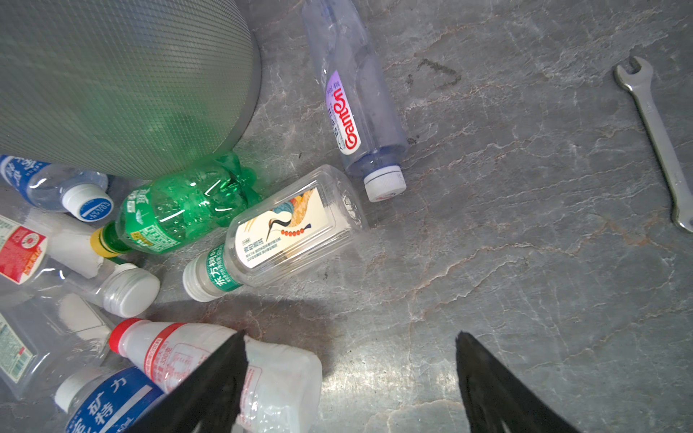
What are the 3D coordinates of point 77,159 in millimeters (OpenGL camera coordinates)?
(-208, 36, -186)

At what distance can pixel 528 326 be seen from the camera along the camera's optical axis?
19.6 cm

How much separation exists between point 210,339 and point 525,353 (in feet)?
0.83

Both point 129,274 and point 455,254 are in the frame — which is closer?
point 455,254

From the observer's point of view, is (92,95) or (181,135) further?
(181,135)

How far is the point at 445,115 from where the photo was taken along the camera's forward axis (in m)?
0.23

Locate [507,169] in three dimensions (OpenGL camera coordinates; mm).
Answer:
(139, 34, -213)

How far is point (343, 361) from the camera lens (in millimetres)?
217

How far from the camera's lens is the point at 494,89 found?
8.77 inches

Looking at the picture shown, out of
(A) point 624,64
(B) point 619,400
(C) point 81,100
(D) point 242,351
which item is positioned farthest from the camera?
(A) point 624,64

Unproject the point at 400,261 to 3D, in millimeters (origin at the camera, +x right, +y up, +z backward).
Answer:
(47, -43, -218)

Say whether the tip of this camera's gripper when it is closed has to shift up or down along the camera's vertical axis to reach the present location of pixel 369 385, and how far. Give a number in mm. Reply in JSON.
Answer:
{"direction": "down", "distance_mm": 90}

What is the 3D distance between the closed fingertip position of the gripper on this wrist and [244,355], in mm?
47

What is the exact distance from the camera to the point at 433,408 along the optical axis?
0.20m

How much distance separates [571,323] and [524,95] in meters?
0.18

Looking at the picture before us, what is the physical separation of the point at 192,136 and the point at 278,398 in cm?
21.1

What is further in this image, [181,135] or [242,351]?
[181,135]

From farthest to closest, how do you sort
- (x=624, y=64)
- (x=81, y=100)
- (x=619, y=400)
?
(x=624, y=64)
(x=619, y=400)
(x=81, y=100)

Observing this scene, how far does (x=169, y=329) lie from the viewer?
215mm

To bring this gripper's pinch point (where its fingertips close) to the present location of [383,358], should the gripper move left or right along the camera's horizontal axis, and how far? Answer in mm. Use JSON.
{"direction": "right", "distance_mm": 26}

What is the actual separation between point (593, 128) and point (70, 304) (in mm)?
549

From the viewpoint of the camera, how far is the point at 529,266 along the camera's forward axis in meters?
0.20

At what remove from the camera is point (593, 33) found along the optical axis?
0.21m

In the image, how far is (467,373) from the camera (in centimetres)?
8.6

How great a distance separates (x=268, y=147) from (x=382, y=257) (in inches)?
6.23

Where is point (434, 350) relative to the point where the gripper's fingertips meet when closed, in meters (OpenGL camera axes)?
(0.068, -0.059, -0.111)
